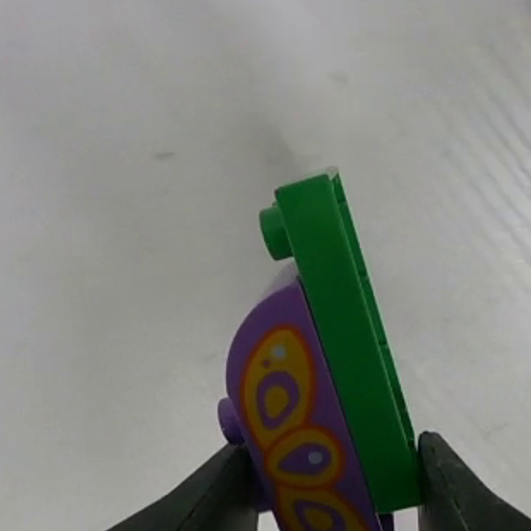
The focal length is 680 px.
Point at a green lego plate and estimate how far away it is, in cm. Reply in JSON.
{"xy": [309, 228], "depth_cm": 11.3}
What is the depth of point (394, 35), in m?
0.165
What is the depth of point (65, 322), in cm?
18.8
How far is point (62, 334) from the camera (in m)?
0.188
